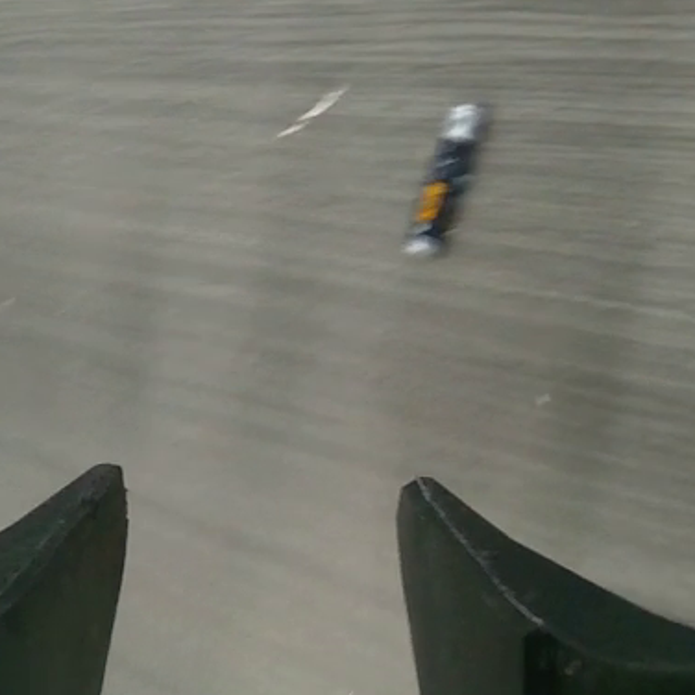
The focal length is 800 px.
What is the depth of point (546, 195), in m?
0.213
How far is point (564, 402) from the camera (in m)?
0.214
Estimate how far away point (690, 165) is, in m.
0.194
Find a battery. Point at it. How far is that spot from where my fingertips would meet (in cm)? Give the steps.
Where the fingertips would meet: at (259, 494), depth ≈ 14.9 cm
Battery: at (448, 178), depth ≈ 22.2 cm
Forward = object depth - fingertip depth = 22.2 - 14.9 = 7.3 cm
Right of the fingertips ≈ 5.1 cm
Down from the fingertips ≈ -8.0 cm
Total distance = √(forward² + right² + down²) = √(7.3² + 5.1² + (-8.0)²) = 12.0 cm
